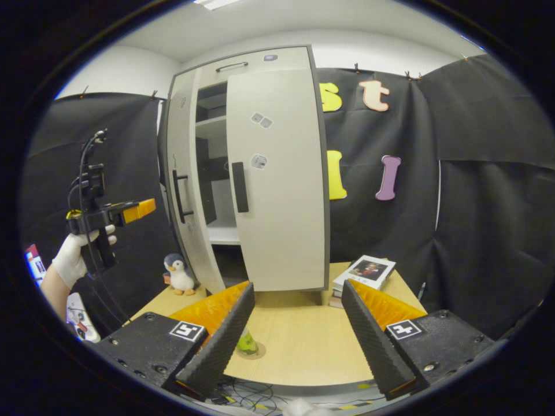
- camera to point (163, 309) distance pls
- 594 mm.
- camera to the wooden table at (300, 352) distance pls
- 371 mm.
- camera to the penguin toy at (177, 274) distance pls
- 705 mm.
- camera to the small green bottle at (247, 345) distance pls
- 349 mm.
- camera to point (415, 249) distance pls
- 961 mm.
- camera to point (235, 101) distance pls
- 433 mm.
